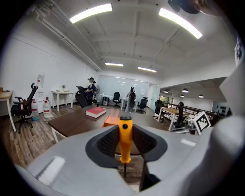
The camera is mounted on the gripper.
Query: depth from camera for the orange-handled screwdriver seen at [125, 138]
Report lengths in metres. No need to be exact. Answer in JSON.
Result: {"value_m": 0.10}
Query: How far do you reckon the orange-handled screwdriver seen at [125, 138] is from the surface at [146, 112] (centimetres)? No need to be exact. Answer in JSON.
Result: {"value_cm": 404}
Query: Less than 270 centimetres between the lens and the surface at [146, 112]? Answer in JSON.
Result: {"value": false}
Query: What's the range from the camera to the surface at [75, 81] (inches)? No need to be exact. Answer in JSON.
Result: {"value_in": 99}
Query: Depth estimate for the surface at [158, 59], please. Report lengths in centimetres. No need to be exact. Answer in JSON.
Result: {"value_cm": 300}
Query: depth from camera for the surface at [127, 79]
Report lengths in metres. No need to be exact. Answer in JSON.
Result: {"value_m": 4.34}
